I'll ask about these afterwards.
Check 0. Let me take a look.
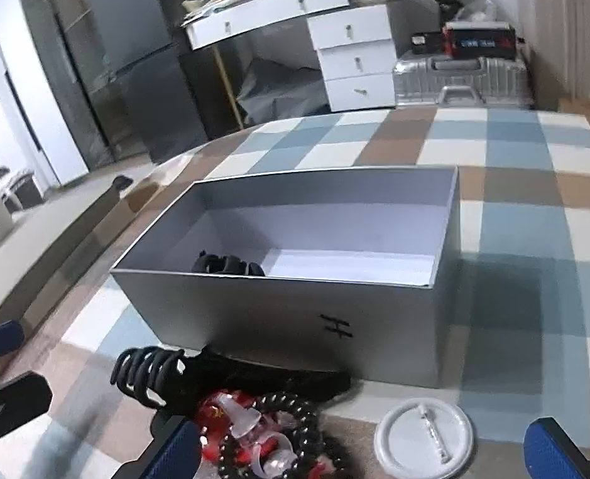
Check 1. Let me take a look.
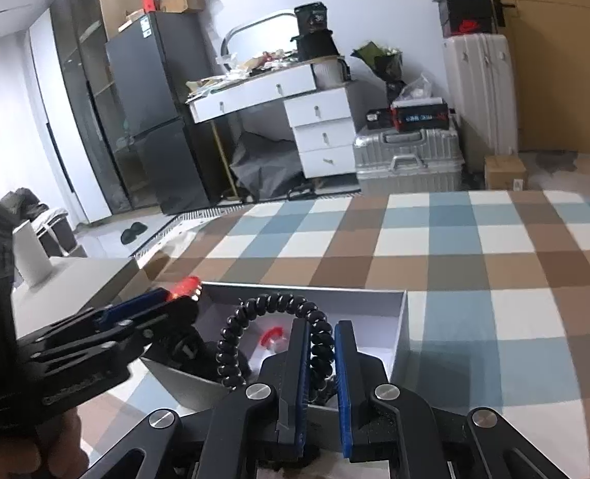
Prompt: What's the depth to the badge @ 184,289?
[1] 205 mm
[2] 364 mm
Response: 1

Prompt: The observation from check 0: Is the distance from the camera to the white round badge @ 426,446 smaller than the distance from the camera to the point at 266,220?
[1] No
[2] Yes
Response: 2

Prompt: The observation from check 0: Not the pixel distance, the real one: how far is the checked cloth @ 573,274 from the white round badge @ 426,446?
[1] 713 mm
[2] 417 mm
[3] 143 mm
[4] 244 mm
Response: 3

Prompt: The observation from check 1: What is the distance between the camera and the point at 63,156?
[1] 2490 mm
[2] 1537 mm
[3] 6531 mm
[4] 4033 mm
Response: 1

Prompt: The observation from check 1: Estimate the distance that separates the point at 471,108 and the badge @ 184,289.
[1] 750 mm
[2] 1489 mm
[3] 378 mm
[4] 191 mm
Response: 2

